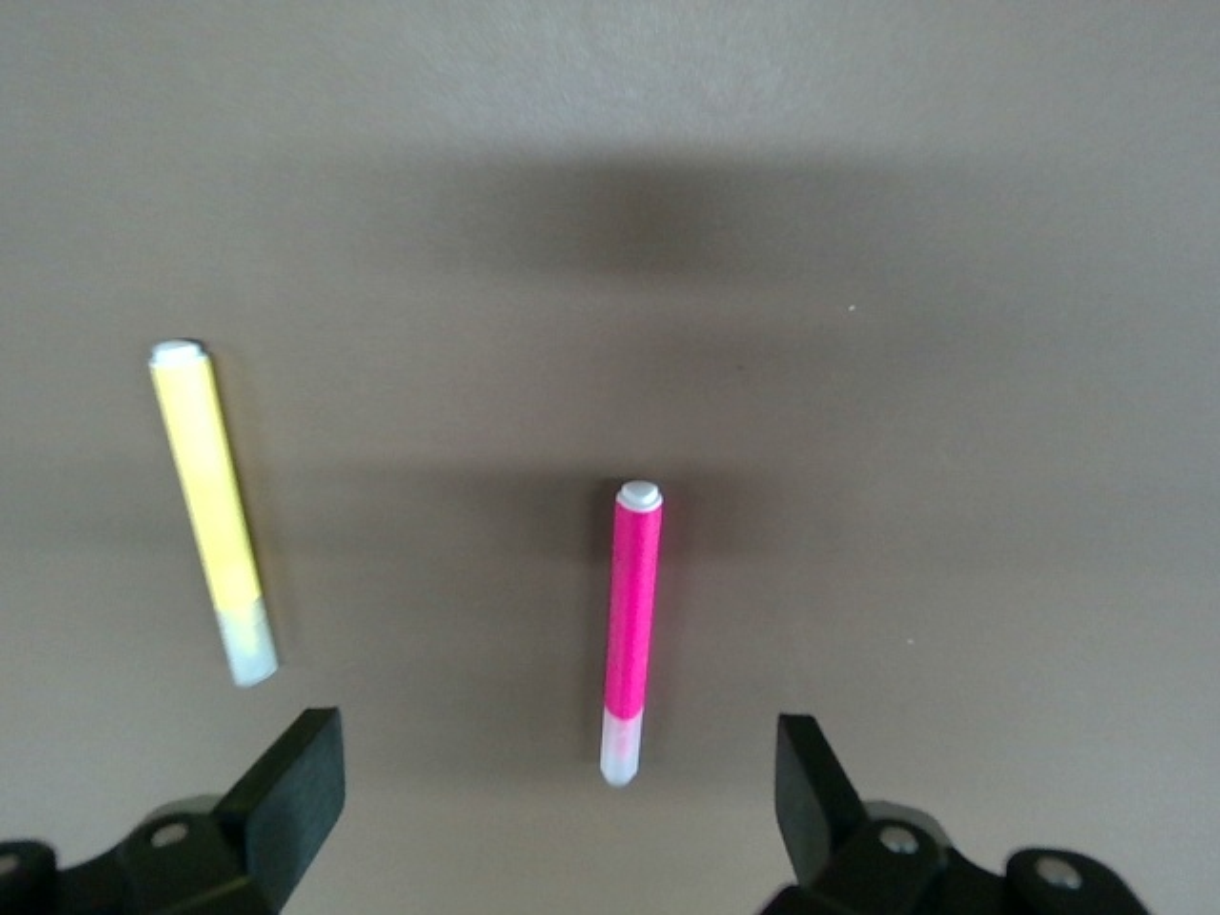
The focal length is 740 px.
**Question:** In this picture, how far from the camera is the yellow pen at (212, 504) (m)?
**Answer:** 0.256

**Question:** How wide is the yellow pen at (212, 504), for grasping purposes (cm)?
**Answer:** 1.8

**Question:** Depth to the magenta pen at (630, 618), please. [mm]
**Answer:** 267

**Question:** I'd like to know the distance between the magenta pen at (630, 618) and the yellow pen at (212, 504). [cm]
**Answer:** 15.2

